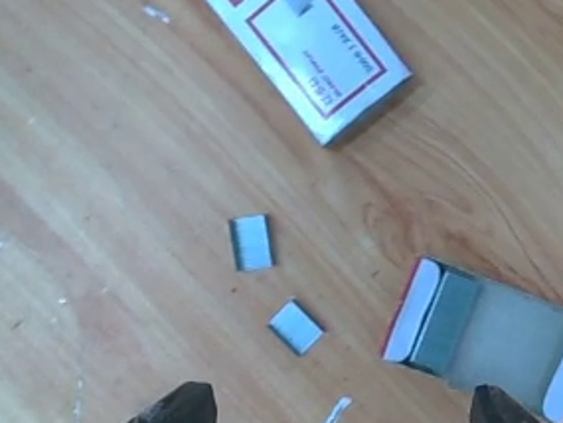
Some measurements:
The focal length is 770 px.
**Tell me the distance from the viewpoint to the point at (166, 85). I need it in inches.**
11.1

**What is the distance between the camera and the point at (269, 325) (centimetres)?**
27.1

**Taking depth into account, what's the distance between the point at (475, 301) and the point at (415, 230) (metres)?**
0.032

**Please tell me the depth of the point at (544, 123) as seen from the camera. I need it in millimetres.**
265

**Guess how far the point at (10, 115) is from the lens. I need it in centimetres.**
28.7

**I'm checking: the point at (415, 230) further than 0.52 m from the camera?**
No

